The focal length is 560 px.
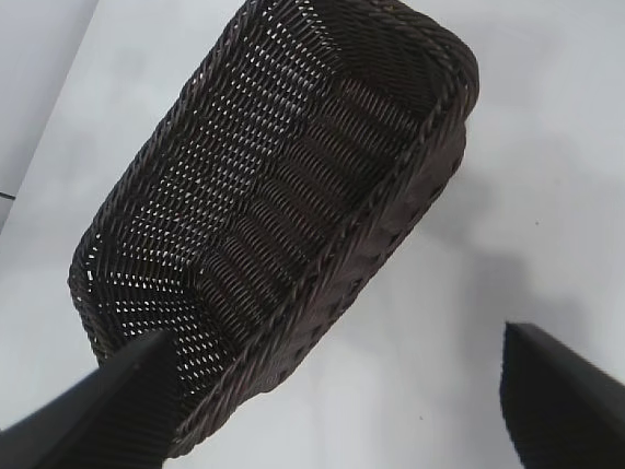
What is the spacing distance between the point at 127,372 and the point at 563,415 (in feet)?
0.24

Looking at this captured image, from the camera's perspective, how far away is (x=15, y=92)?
0.69 meters

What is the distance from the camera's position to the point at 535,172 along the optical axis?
333mm

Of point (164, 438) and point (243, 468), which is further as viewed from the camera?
point (243, 468)

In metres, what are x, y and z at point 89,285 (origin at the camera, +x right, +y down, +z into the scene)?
(-0.153, 0.035, 0.392)

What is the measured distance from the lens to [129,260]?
42.1 cm

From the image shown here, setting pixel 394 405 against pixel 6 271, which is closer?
pixel 394 405

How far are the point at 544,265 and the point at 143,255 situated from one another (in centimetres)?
28.0

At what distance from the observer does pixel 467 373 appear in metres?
0.32

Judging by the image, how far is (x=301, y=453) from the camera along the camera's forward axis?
0.36m

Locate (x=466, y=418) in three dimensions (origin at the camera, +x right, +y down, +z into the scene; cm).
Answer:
(8.6, 10.2, 31.4)

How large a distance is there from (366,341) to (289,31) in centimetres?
21.6

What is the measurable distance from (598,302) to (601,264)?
2.1 cm

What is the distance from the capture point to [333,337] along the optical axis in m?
0.38

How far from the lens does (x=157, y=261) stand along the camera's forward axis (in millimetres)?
436

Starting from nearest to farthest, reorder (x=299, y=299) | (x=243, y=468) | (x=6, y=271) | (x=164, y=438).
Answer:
(x=164, y=438) < (x=299, y=299) < (x=243, y=468) < (x=6, y=271)

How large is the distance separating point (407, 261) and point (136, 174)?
0.638 feet

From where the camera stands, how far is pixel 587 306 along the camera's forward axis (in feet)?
0.97

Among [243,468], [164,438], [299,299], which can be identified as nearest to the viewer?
[164,438]

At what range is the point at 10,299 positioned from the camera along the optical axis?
607 millimetres

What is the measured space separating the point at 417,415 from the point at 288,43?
26.2cm

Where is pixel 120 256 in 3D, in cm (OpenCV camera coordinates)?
(-13.9, 1.6, 41.5)
